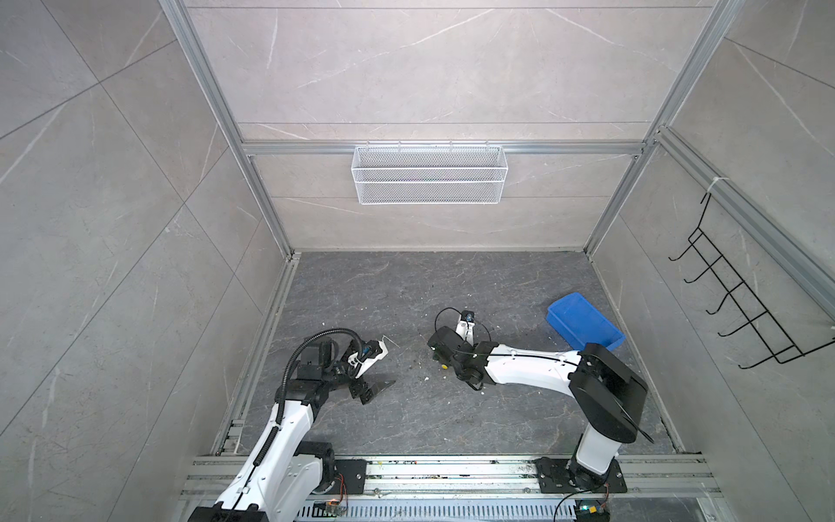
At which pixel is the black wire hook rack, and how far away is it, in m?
(783, 348), 0.589 m
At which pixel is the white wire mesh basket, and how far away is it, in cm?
(378, 180), 95.9 cm
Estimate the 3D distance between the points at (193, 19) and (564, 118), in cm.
94.9
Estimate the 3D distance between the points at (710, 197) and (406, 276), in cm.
86.4
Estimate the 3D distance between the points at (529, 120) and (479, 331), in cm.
63.6
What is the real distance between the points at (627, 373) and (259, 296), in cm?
106.3
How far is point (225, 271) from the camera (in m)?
0.917
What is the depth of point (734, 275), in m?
0.693
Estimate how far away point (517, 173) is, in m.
1.024
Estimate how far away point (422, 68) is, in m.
0.793
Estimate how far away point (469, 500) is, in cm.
72.3
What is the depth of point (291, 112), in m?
0.874
